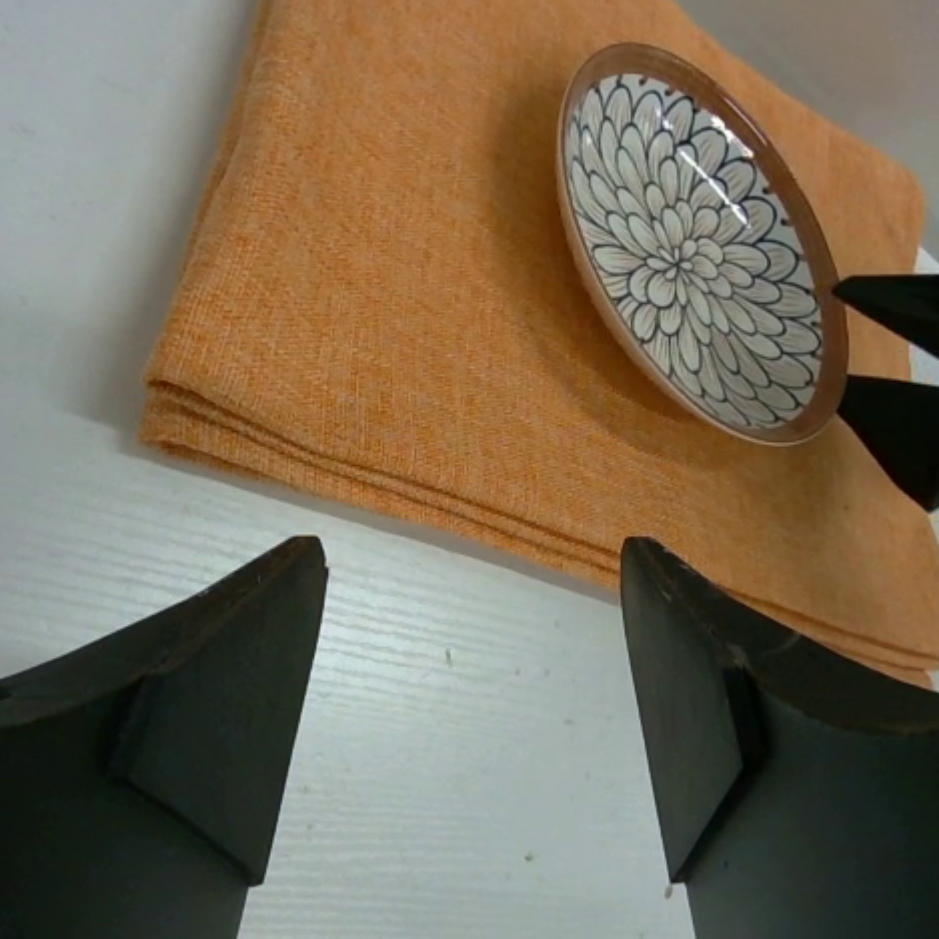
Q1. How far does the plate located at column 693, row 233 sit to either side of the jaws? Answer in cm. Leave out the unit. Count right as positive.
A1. +10.1

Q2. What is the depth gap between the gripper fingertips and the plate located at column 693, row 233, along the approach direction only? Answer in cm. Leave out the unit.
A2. 27.2

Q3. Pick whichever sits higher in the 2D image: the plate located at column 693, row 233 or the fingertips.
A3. the plate located at column 693, row 233

